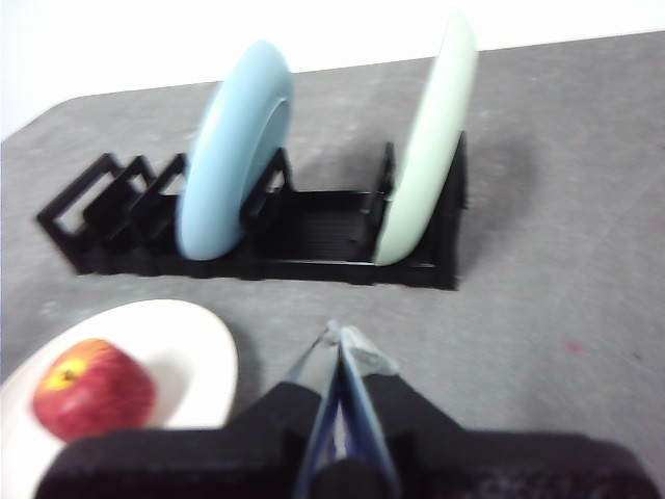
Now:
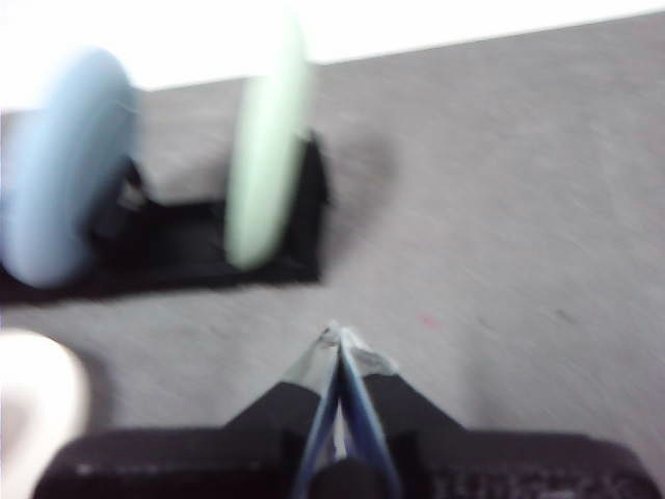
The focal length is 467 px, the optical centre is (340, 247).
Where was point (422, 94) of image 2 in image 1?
[572, 93]
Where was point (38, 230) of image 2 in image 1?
[210, 215]
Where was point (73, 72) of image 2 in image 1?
[251, 72]
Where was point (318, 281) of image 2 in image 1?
[453, 288]
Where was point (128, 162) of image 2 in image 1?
[279, 154]
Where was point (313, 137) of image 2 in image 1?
[460, 140]
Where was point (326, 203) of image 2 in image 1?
[465, 208]
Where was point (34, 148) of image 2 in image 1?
[216, 142]
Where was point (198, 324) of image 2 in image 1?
[333, 314]
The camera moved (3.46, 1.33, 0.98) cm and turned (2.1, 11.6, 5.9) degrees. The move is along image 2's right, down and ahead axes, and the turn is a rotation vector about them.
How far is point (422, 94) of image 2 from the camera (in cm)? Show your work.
Match in image 1: (572, 93)
Lens distortion: small
Corrected for the turn = (572, 93) rotated by (-2.1, -11.6, -5.9) degrees = (447, 105)
Parallax in x = 447 - 422 = 25 px
Pixels from centre = 447 - 340 = 107 px
Depth = (focal length * move right - pixels from centre * move ahead) / parallax = (467 * 3.46 - 107 * 0.98) / 25 = (1615.82 - 104.86) / 25 = 1510.96 / 25 = 60.4 cm
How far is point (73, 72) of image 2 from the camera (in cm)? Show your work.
Match in image 1: (251, 72)
Lens distortion: small
Corrected for the turn = (251, 72) rotated by (-2.1, -11.6, -5.9) degrees = (132, 96)
Parallax in x = 132 - 73 = 59 px
Pixels from centre = 132 - 340 = -208 px
Depth = (focal length * move right - pixels from centre * move ahead) / parallax = (467 * 3.46 - (-208) * 0.98) / 59 = (1615.82 - (-203.84)) / 59 = 1819.66 / 59 = 30.8 cm
